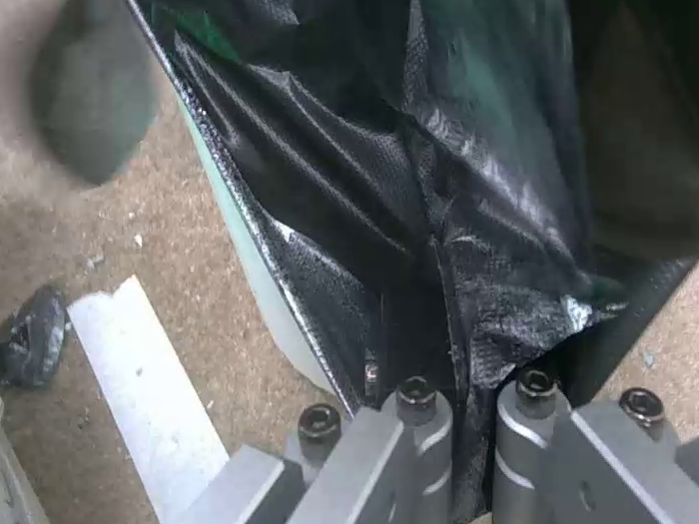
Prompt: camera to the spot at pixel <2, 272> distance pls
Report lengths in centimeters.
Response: Depth: 42.6 centimeters.

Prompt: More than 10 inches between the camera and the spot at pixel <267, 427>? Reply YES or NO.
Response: YES

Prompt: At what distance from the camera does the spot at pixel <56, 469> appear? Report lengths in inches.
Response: Estimated at 14.1 inches.

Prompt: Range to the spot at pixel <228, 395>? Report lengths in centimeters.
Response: Estimated at 37.3 centimeters.

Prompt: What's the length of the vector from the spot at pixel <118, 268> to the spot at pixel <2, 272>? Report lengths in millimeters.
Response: Somewhere around 93 millimeters.

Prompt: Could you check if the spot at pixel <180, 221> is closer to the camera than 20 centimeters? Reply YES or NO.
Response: NO

